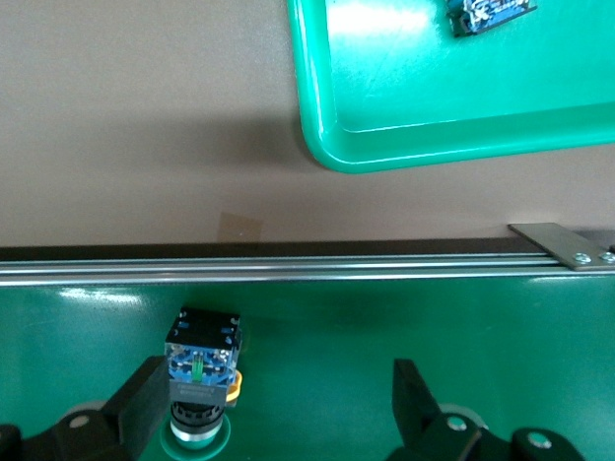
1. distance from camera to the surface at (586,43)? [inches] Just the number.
8.7
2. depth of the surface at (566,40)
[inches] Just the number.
8.7
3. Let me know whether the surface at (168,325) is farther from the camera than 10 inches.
no
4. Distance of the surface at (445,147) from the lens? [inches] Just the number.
8.8
